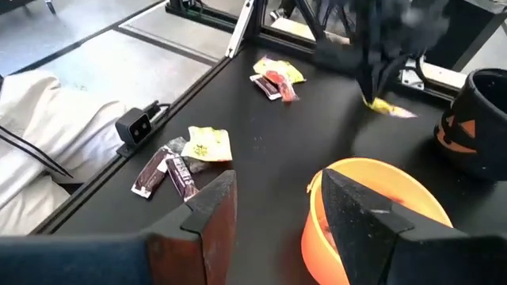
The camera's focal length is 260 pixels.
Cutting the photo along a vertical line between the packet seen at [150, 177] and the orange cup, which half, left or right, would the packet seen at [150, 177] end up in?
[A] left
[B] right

[A]

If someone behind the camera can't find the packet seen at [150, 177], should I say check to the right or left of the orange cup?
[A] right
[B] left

[B]

